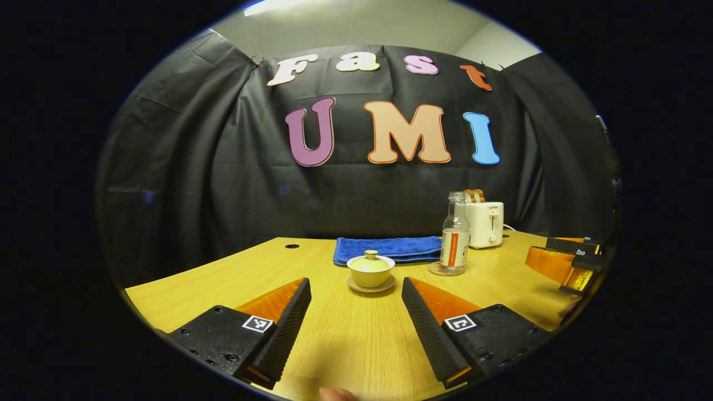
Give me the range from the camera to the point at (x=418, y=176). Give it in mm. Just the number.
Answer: 661
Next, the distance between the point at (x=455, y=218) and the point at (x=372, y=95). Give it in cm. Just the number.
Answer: 68.8
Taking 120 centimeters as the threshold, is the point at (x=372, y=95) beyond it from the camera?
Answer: Nope.
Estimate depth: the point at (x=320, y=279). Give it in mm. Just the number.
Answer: 329
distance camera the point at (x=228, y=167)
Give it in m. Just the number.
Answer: 0.630
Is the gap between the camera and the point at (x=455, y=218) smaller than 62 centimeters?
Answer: Yep.
